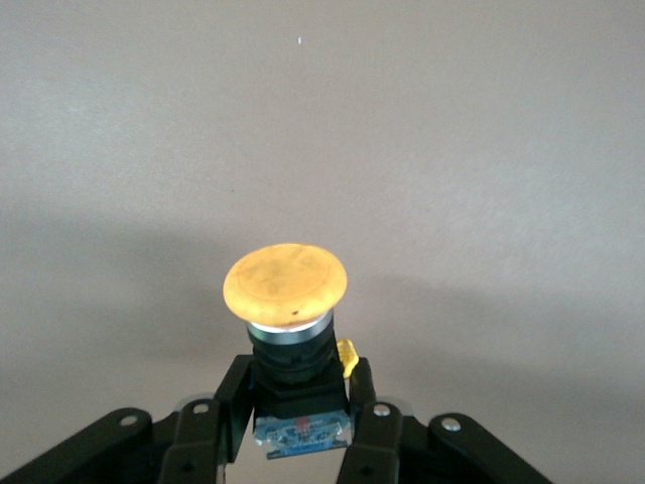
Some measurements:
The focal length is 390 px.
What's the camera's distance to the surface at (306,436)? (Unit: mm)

142 mm.

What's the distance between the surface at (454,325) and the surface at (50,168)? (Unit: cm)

28.8 cm.

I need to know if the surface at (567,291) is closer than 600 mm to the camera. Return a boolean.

True

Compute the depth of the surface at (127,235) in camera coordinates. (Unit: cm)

25.8 cm.

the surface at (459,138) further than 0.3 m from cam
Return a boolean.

False

